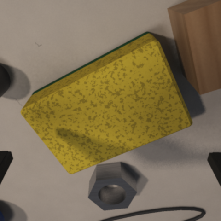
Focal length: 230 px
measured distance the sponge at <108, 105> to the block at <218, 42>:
7.1cm
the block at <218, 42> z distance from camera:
12.7cm
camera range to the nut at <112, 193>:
22.2cm
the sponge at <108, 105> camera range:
15.0cm
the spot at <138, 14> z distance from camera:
15.4cm
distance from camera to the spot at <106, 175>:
20.1cm
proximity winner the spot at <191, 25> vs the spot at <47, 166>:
the spot at <191, 25>
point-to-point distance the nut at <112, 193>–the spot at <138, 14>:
16.0cm
